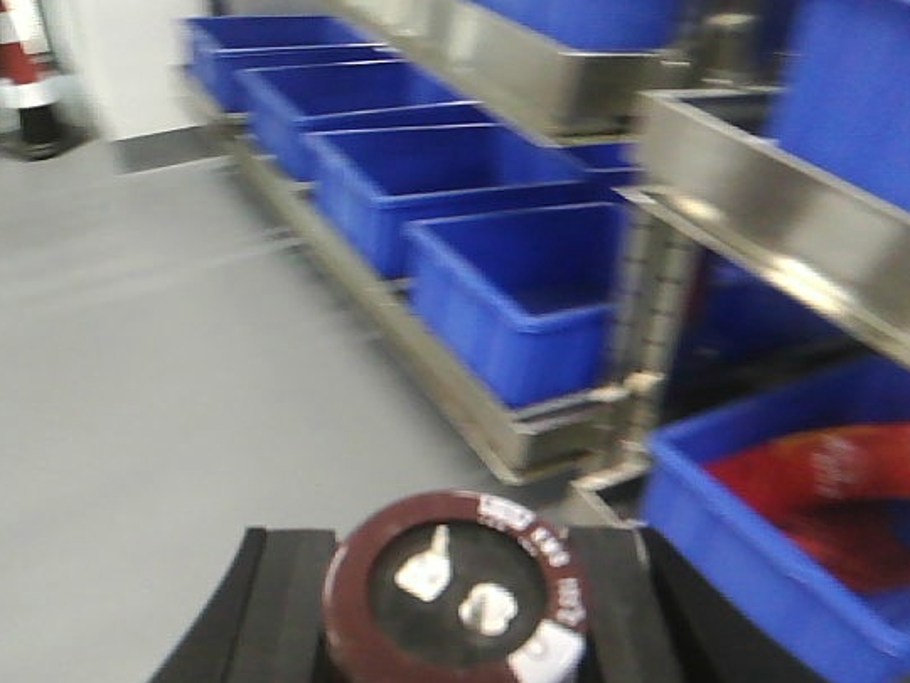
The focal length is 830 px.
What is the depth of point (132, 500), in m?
1.52
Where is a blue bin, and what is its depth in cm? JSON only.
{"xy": [860, 641], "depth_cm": 82.7}
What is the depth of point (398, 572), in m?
0.10
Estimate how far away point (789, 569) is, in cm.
90.5
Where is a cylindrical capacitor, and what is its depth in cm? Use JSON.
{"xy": [455, 591], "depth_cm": 10.3}
